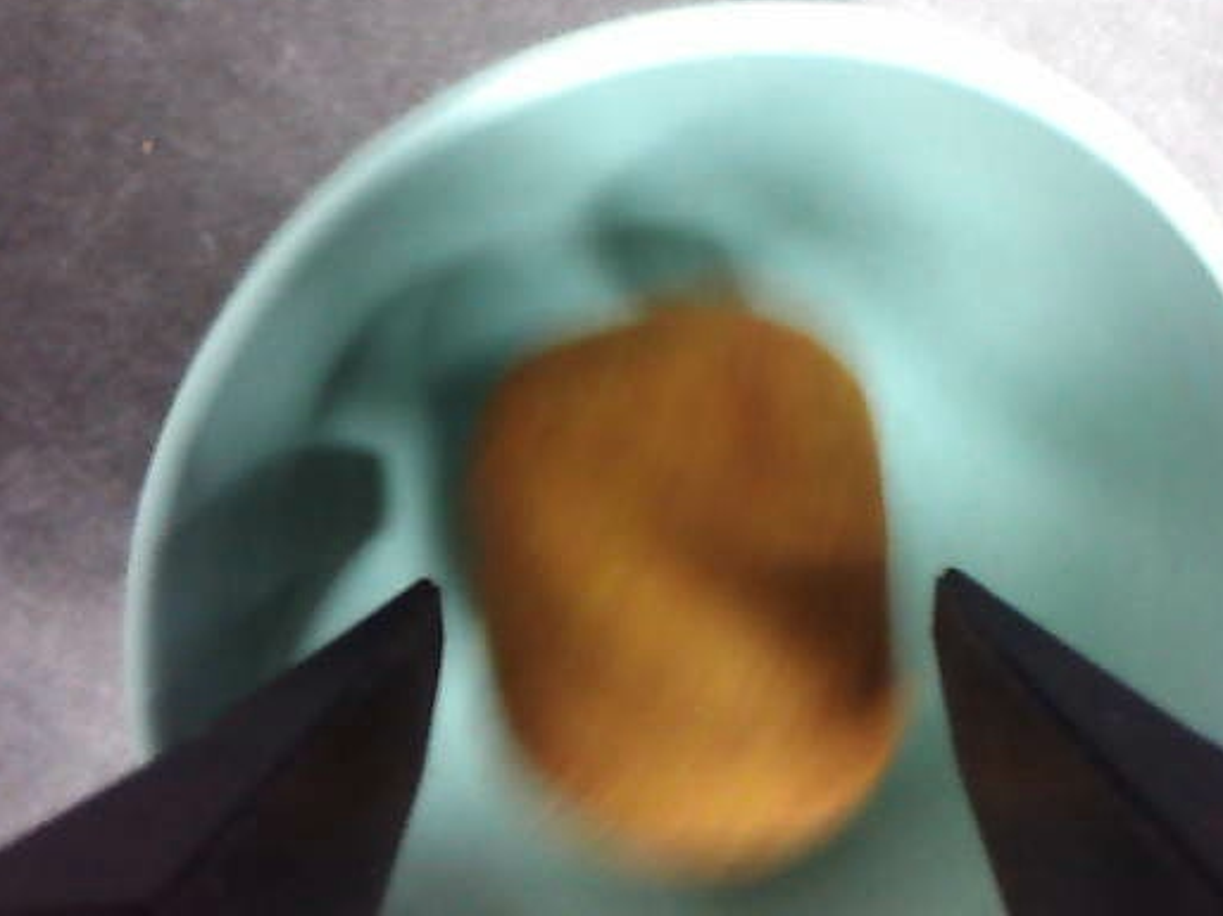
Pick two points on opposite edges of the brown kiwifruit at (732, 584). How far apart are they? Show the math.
Physical size ~ 4.3 cm
Endpoints: (480, 613), (885, 568)
Apparent size = sqrt((885 - 480)**2 + (613 - 568)**2) = 407 px
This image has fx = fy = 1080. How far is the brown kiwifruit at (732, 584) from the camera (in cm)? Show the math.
Depth = focal length * physical size / apparent size = 1080 * 4.3 / 407 = 11.4 cm
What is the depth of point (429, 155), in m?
0.10
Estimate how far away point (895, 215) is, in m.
0.14
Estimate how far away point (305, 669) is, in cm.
9.9
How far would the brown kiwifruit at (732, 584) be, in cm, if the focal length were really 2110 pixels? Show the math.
Depth = focal length * physical size / apparent size = 2110 * 4.3 / 407 = 22.3 cm
